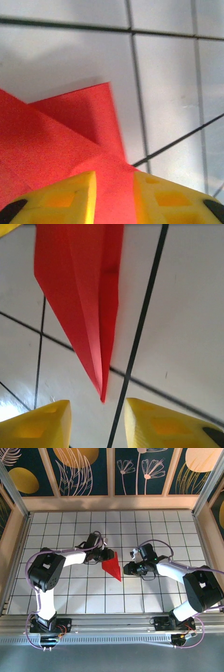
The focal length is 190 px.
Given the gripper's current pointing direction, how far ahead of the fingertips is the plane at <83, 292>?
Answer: About 0.081 m.
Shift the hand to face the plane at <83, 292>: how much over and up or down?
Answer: 0.009 m to the left / 0.037 m up.
